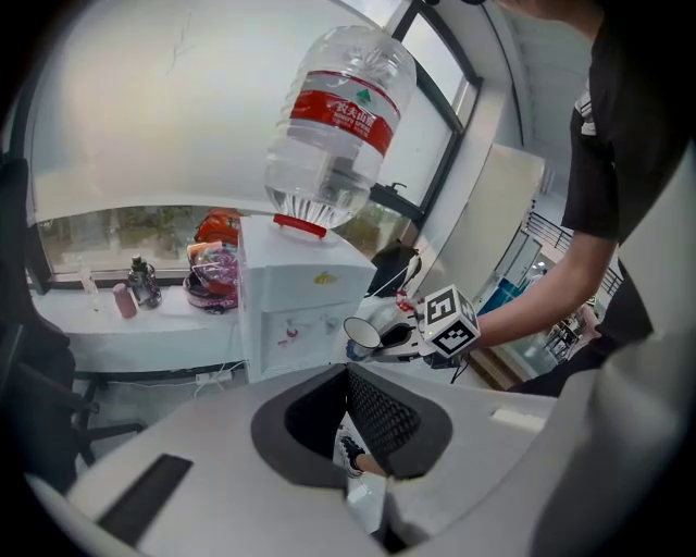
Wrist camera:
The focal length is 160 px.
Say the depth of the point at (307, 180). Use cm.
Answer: 25.7 cm
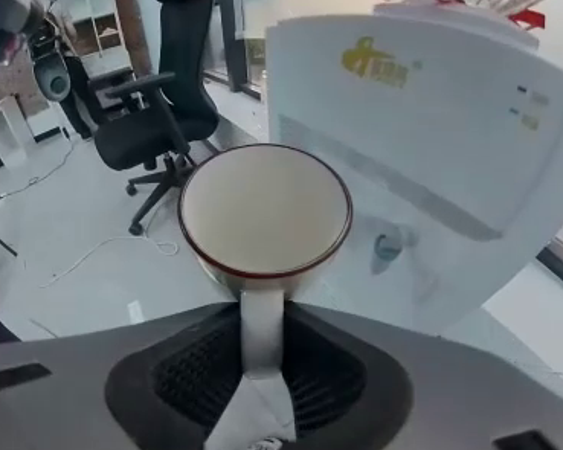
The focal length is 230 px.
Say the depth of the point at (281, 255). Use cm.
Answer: 8.0 cm
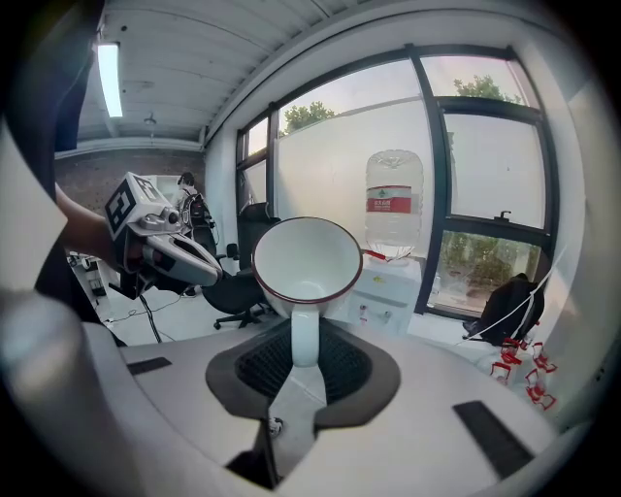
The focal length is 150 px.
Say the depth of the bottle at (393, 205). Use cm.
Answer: 49.4 cm
